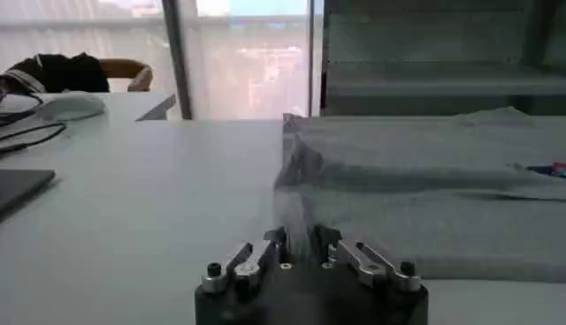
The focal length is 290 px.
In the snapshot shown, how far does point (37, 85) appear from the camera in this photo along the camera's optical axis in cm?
122.8

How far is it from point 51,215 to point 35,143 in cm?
21.0

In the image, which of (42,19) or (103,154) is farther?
(42,19)

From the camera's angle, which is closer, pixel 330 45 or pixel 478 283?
pixel 478 283

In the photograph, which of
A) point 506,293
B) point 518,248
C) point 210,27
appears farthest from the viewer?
point 210,27

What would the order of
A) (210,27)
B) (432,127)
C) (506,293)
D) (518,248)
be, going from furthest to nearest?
(210,27) > (432,127) > (518,248) > (506,293)

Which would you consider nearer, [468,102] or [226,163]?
[226,163]

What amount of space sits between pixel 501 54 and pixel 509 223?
4.566ft

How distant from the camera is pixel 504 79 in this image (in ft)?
3.300

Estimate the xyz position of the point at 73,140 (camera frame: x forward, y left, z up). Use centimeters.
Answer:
(41.5, 30.1, 3.6)

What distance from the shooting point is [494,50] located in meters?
1.260

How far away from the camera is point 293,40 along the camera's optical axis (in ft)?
4.781

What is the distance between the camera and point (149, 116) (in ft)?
1.740

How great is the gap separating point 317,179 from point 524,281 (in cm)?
17.3

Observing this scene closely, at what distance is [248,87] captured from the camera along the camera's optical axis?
62.56 inches

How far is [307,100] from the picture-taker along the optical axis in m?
1.590

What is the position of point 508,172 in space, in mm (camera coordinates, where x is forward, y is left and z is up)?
(300, -232, -7)

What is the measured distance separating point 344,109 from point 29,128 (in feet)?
3.793

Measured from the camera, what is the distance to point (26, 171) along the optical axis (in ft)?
0.992

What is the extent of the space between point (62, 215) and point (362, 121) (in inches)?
15.35

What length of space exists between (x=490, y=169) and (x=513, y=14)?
1.303 metres

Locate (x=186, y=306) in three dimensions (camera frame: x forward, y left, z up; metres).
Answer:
(0.173, 0.058, -0.084)

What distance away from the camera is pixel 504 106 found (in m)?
1.322
